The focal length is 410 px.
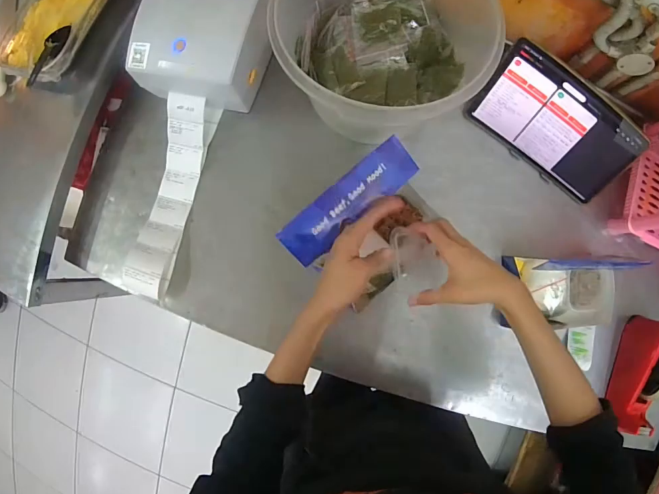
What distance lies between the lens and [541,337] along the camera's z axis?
0.380 metres

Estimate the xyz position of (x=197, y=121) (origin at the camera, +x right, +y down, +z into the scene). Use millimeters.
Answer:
(-191, -178, 551)

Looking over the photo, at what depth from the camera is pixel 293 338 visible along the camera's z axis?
40.4 cm

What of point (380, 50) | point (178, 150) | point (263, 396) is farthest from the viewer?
point (178, 150)

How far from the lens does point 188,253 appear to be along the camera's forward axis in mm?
601

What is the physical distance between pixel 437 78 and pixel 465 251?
245 mm

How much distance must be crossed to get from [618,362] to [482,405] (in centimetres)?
26.8

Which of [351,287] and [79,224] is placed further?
[79,224]

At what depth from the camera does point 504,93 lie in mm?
533

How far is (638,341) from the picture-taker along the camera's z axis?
56.0cm

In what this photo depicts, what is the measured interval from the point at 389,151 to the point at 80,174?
70.6 centimetres

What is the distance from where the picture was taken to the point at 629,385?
0.547 meters

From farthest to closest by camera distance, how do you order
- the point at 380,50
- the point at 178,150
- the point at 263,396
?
the point at 178,150, the point at 380,50, the point at 263,396

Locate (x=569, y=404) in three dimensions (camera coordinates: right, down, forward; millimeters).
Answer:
(238, 162, 342)

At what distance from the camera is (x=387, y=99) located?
1.647 ft

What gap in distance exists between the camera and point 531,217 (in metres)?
0.587

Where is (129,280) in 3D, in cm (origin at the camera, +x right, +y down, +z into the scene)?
(-29.3, 4.9, 55.0)

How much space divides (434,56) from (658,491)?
0.901m

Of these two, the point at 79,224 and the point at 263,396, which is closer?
the point at 263,396

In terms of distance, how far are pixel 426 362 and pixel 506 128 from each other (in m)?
0.377

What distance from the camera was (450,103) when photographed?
1.233 ft

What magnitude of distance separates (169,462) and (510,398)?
54.18 inches

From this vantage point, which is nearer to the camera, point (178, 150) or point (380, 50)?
point (380, 50)
